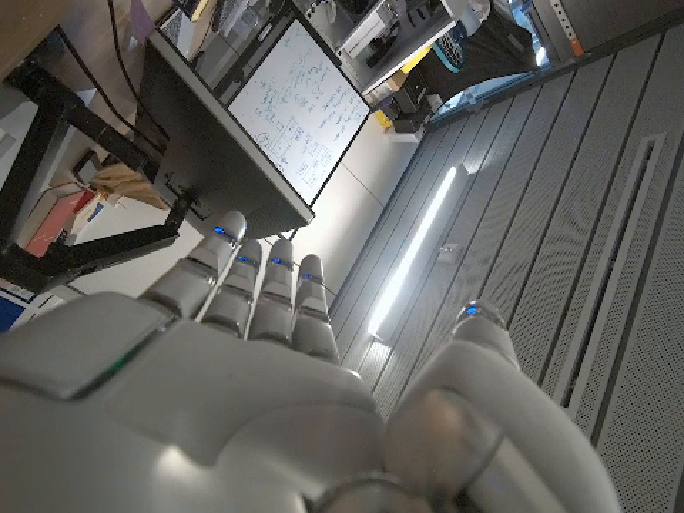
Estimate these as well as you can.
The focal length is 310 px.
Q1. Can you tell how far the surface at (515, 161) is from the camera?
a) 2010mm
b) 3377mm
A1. a

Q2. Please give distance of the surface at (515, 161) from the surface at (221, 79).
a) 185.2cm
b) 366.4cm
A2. a

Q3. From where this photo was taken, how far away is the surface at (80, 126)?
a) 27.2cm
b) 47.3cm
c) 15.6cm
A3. b

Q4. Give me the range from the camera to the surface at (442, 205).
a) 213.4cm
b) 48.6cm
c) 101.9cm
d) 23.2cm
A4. a

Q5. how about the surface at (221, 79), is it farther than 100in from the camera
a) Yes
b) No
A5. b

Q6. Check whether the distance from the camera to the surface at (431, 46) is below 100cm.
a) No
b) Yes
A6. a

